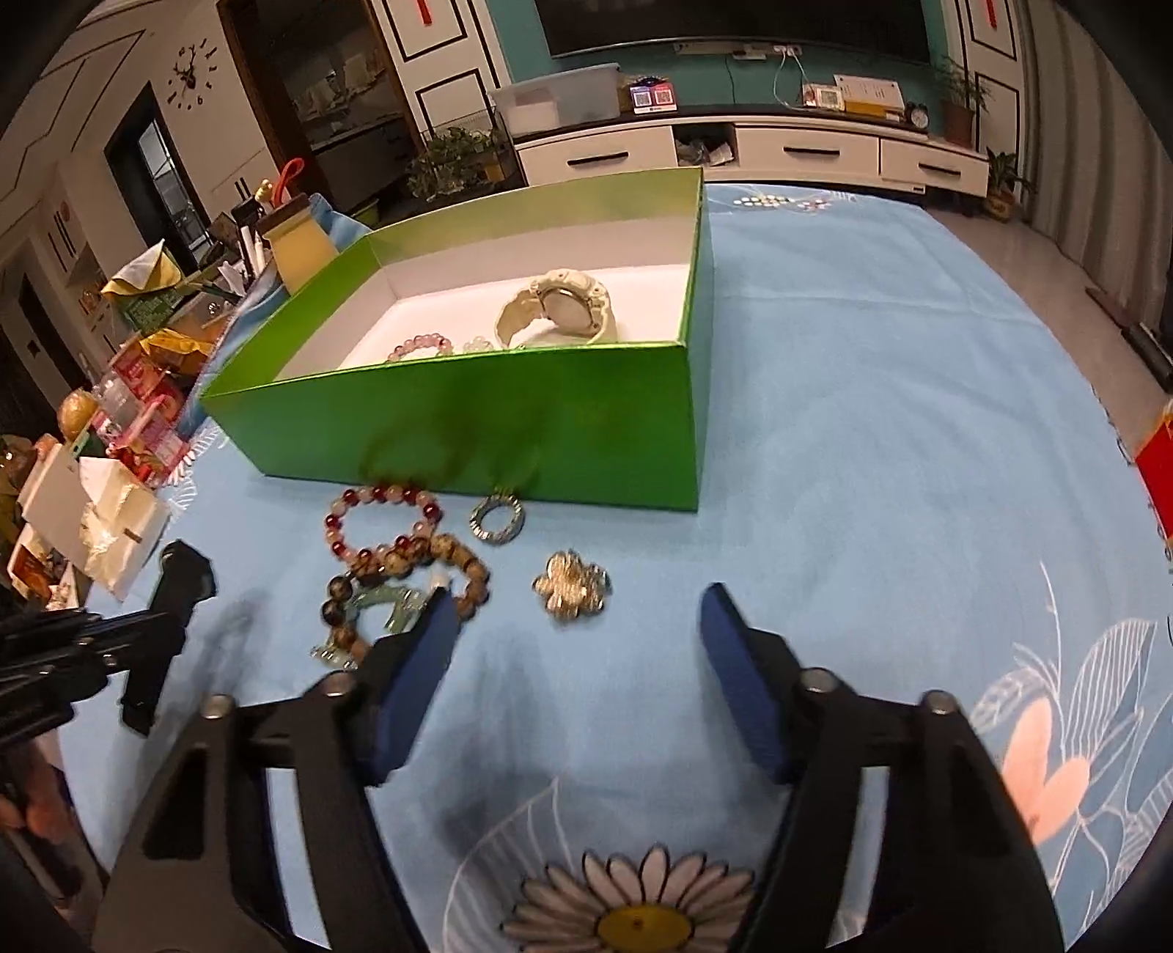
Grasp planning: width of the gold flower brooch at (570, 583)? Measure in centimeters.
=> 2.3
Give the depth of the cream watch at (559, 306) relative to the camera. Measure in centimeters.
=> 23.3
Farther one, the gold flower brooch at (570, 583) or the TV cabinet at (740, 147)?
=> TV cabinet
